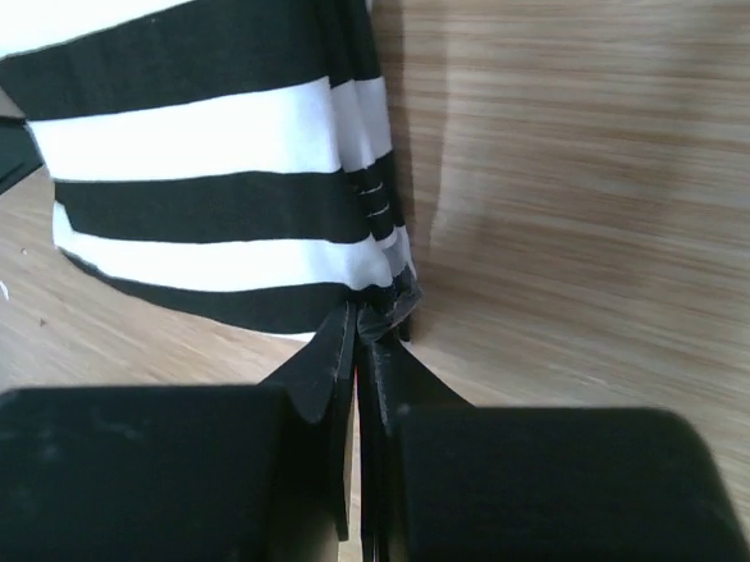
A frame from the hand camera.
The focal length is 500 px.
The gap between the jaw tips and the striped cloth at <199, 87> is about 0.075 m.
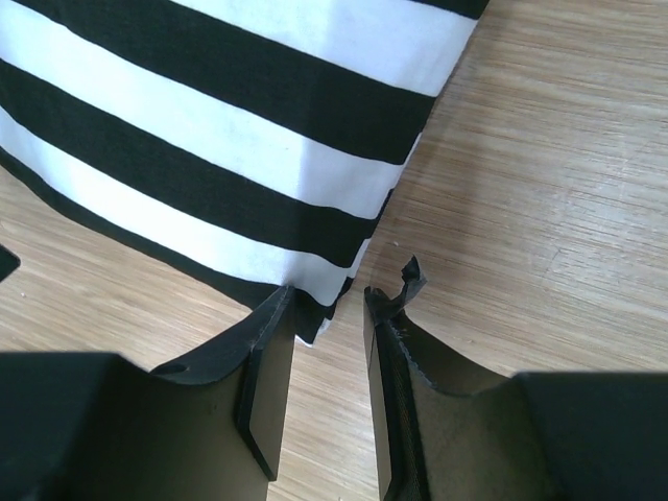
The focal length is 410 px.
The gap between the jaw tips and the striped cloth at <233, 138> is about 0.065 m.
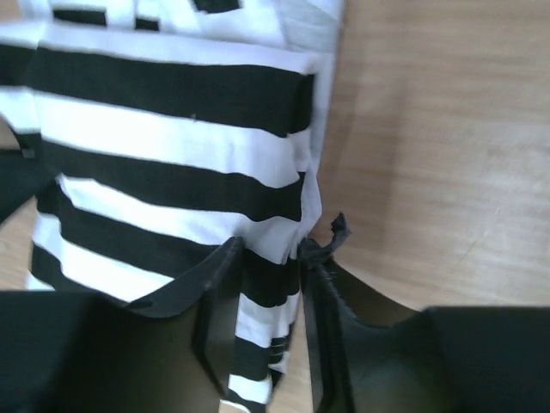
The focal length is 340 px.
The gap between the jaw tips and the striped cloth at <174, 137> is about 0.061 m.
